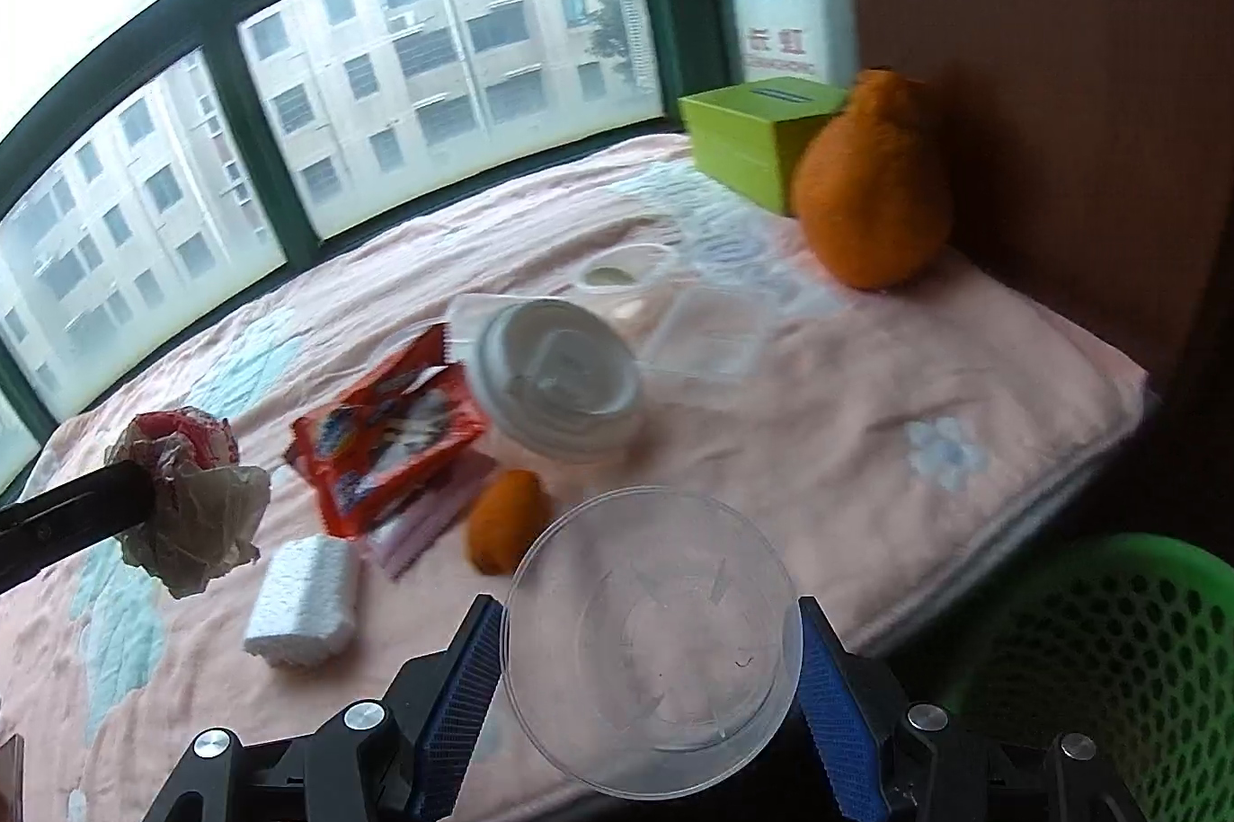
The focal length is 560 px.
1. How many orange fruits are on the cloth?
Two
2. Does a 6 inches opening suffice to grasp the white cup lid at (556, 380) across its width?
Yes.
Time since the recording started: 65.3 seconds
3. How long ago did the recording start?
65.3 seconds ago
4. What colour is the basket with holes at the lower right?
The basket is green.
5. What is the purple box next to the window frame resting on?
The box is green, and it's resting on the pink cloth.
